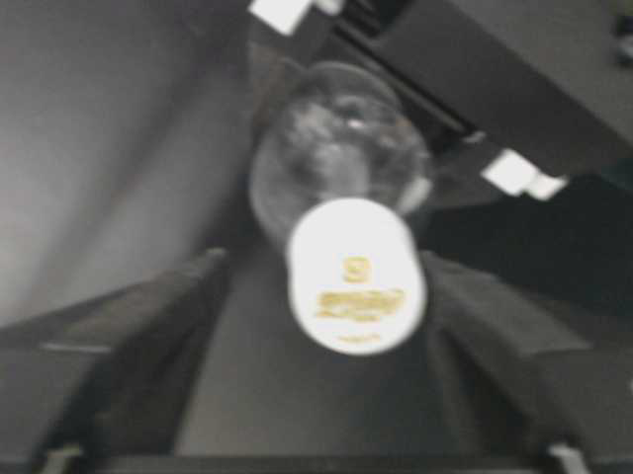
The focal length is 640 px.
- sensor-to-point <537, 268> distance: 355 millimetres
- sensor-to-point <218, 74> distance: 309 millimetres
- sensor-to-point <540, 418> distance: 84 millimetres
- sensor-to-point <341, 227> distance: 151 millimetres
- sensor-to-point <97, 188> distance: 329 millimetres
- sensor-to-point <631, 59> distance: 138 millimetres
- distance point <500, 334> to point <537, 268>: 275 millimetres
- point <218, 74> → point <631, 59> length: 210 millimetres
